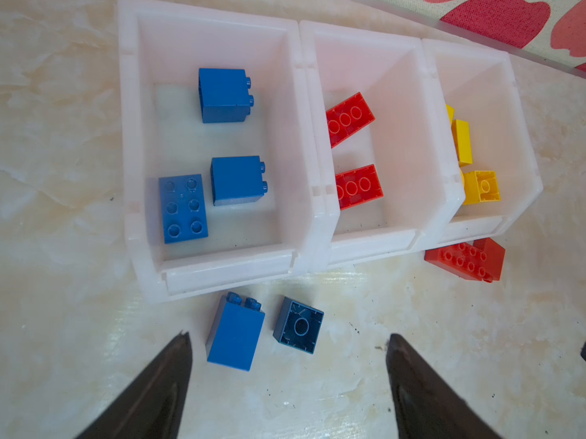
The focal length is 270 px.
The darker blue square brick at pixel x=299, y=326: how far in front of the fingers, along the direction the hand points (millimetres)? Leave out the unit. 93
What's the remaining forward stroke to the tall blue brick at pixel x=236, y=338 (millimetres)? Leave out the unit. 67
Tell me the sideways offset of the darker blue square brick at pixel x=299, y=326 relative to the end effector. Use millimetres. 8 right
Is the closest approach of the TCP's axis to the tall blue brick at pixel x=236, y=338 within 41 mm? No.
